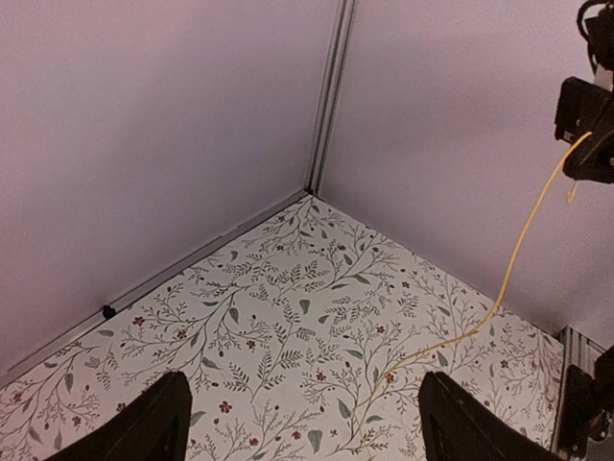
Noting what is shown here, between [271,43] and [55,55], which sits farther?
[271,43]

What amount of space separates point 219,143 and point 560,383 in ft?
2.56

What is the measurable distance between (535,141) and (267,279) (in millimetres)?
558

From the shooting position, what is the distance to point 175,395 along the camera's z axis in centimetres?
8.8

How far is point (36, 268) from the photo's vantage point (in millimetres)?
337

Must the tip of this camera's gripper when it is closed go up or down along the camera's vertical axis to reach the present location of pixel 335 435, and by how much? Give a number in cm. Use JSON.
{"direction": "down", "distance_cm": 22.4}

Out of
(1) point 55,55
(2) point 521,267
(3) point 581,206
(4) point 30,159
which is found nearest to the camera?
(1) point 55,55

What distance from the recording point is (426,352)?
1.612ft

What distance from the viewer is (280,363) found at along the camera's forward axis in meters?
0.45

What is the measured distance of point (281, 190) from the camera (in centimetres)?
76.2

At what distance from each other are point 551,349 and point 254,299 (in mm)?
608

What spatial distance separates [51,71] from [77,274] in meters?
0.29

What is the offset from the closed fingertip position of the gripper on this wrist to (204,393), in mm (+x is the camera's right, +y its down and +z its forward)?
(-134, 174, 296)

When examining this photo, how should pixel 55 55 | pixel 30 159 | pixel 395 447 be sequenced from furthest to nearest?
pixel 395 447
pixel 30 159
pixel 55 55

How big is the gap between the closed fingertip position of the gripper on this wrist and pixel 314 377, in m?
0.38

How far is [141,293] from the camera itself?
1.650 feet

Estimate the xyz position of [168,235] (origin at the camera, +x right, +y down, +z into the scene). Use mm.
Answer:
(-233, 17, 530)

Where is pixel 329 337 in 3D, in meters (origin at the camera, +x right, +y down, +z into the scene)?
(0.040, 0.175, 0.494)

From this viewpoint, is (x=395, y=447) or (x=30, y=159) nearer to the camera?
(x=30, y=159)

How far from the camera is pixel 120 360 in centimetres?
39.6

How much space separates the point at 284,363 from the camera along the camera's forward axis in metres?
0.45

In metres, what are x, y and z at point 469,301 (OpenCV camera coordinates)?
(0.336, 0.152, 0.594)

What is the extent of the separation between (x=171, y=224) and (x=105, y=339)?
221mm

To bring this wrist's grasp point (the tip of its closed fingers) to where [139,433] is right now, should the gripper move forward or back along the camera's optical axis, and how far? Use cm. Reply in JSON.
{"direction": "back", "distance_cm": 3.0}

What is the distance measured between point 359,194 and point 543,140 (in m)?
0.44

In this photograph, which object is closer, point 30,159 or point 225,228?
point 30,159

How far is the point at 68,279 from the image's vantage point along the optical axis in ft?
1.28
